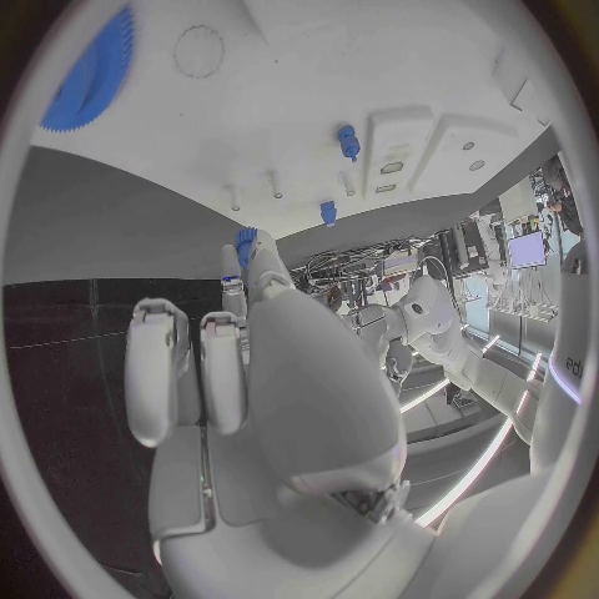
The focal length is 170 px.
Q1. What's the distance to point (357, 222) from the camera position in inches? Roughly is fine. Digits only.
A1. 12

Q2. Tell me the distance from the viewpoint to point (374, 224). Give it in inches. Roughly is fine. Digits only.
A2. 13

Q3. Give me the range from the camera to point (402, 192). Give it in inches. Roughly is fine. Digits only.
A3. 7

Q4. Identify whichever of point (199, 275) and point (398, 177) lies farther from the camera.
A4. point (199, 275)

Q5. What depth would a depth sensor at the camera report for point (337, 261) in inches? Roughly is fine. Digits only.
A5. 24

Q6. Looking at this photo, what's the depth of point (177, 252) in inches? Roughly is fine. Digits only.
A6. 10

